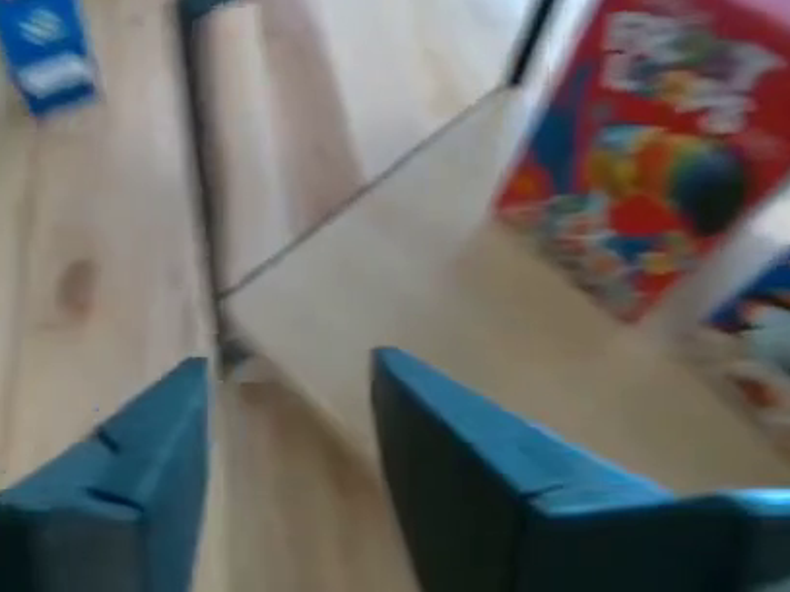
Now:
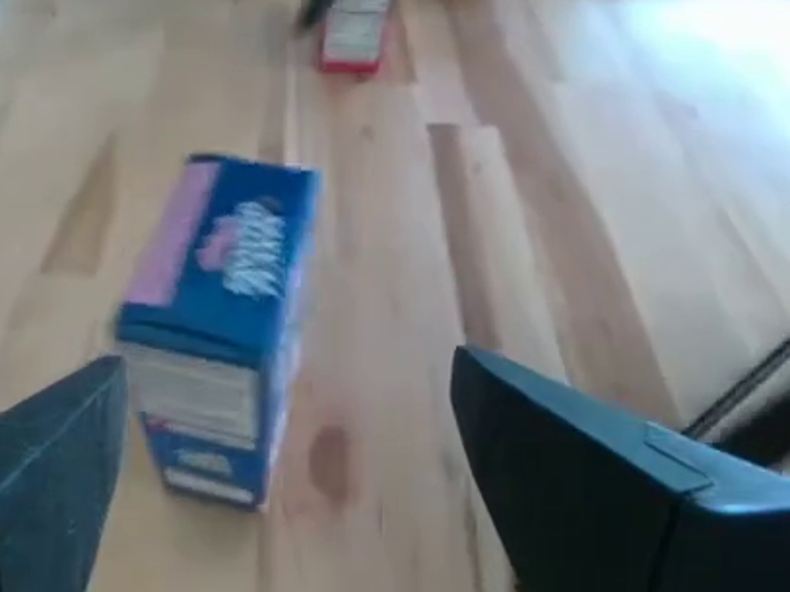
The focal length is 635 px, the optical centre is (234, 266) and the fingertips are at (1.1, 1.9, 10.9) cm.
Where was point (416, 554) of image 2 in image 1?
[140, 346]
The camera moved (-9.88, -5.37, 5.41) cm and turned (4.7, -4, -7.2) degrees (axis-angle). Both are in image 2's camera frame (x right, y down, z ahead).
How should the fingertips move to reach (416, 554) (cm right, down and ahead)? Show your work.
Same point in image 1: (140, 346)
Lens distortion: small
Without the rotation = (140, 346) rotated by (-4.7, 4, 7.2) degrees = (171, 389)
Parallax in x = 171 - 416 = -245 px
Pixels from centre = 171 - 234 = -63 px
Depth = (focal length * move right - pixels from centre * move ahead) / parallax = (635 * (-9.88) - (-63) * 5.41) / (-245) = (-6273.8 - (-340.83)) / (-245) = -5932.97 / (-245) = 24.2 cm
Right of the camera = (x - centre x) * depth / focal length = (416 - 234) * 24.2 / 635 = 6.9 cm
Down from the camera = (y - centre y) * depth / focal length = (554 - 266) * 24.2 / 635 = 11.0 cm
From the fingertips = (right, down, depth) - fingertips = (6.9, 11.0, 24.2) - (1.1, 1.9, 10.9) = (5.8, 9.1, 13.3) cm
Would the fingertips close on that exact spot? no
